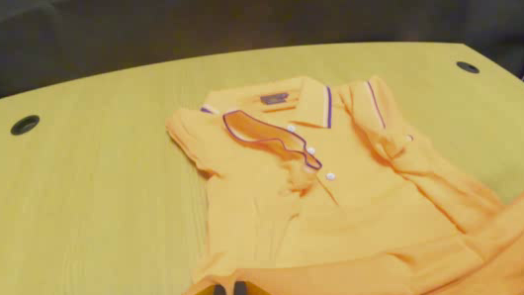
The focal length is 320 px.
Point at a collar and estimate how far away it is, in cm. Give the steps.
Position in the image: (296, 98)
Endpoints: (214, 91), (331, 104)
Span in the image = sqrt((331 - 214)^2 + (104 - 91)^2) = 118 px
Real span: about 17.4 cm
Depth = focal length * real span / span in the image = 320 * 17.4 / 118 = 47.2 cm
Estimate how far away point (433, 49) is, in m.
0.616
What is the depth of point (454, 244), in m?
0.219
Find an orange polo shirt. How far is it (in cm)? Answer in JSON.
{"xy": [353, 225], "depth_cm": 27.2}
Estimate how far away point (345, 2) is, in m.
0.565
